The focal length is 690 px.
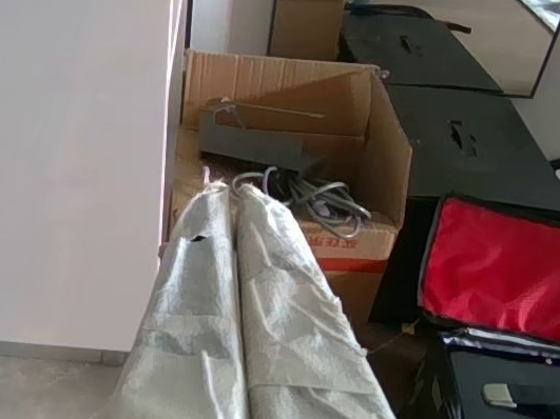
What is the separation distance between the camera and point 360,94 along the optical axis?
1110 mm

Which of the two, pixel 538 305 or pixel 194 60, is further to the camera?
pixel 194 60

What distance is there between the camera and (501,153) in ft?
3.745

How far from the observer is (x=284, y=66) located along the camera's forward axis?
3.529ft

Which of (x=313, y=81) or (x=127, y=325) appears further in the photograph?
(x=313, y=81)

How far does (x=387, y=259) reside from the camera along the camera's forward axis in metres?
0.980

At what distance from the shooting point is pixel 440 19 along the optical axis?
4.203ft

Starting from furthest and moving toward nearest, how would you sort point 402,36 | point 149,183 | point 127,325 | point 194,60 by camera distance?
point 402,36 > point 194,60 > point 127,325 > point 149,183

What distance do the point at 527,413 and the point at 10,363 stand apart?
689mm

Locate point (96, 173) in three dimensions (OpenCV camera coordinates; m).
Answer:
(-0.193, -0.038, 0.700)

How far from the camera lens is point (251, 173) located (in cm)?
96.9

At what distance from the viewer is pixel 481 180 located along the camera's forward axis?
105.5 centimetres

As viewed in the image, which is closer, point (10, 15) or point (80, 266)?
point (10, 15)

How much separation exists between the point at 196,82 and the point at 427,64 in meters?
0.516

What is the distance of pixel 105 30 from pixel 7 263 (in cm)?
31.9

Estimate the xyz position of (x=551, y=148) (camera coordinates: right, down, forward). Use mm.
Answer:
(521, -115, 1447)

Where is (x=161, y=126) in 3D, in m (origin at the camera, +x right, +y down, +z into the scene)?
(-0.119, -0.082, 0.678)

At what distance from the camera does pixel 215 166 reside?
40.03 inches

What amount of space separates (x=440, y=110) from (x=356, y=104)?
19.4 centimetres

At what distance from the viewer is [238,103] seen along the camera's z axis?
1.102m

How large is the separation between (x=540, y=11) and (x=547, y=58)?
0.305 ft

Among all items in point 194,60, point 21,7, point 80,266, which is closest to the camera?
point 21,7

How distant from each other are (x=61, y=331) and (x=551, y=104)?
101.3 centimetres
